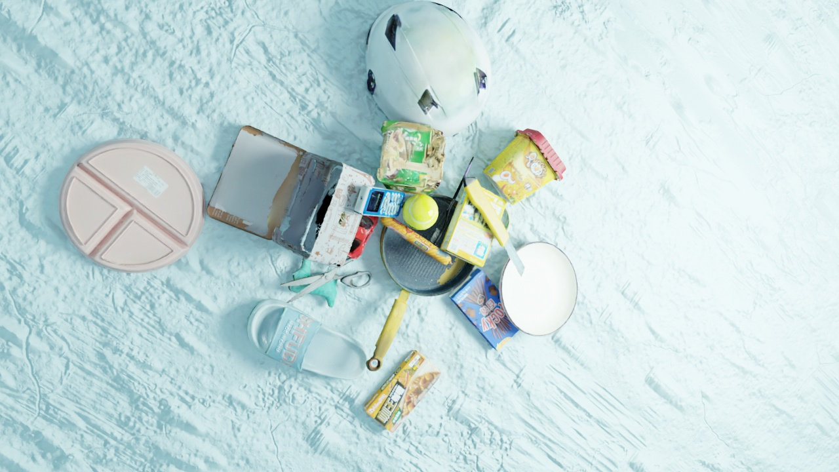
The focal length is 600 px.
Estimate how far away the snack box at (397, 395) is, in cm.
119.2
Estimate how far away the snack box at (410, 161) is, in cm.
108.9
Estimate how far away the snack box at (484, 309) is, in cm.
122.5
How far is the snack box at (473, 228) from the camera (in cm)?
114.7
